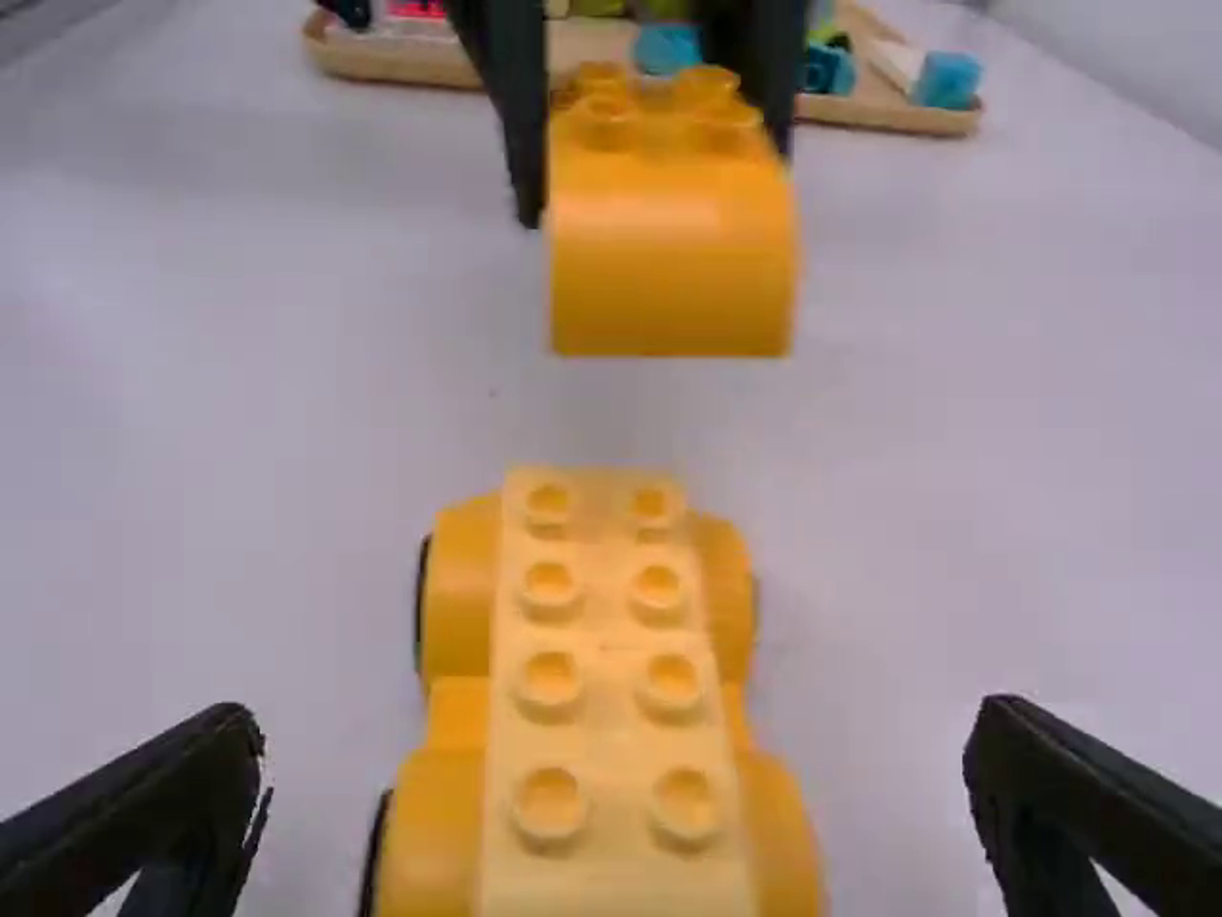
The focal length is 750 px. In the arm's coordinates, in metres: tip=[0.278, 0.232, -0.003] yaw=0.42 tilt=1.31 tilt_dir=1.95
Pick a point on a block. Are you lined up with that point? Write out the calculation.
Block: pixel (667, 249)
Spot straight below the gripper: (618, 743)
Gap right in the image ≈ 0.001 m
Gap up in the image ≈ 0.039 m
Image right, in the arm's axes = (cos(yaw), sin(yaw)) = (cos(0.42), sin(0.42)) = (0.913, 0.408)
Image up, in the arm's axes = (-sin(yaw), cos(yaw)) = (-0.408, 0.913)
Move = gap right × image right + gap up × image up = 0.001 × (0.913, 0.408) + 0.039 × (-0.408, 0.913) = (-0.015, 0.036) m
Goal = tip + move = (0.278, 0.232) + (-0.015, 0.036) = (0.263, 0.268) m
Distance to move = √((-0.015)² + 0.036²) = 0.039 m
Lined up (within 0.02 m)? 0.039 ≥ 0.02, so no
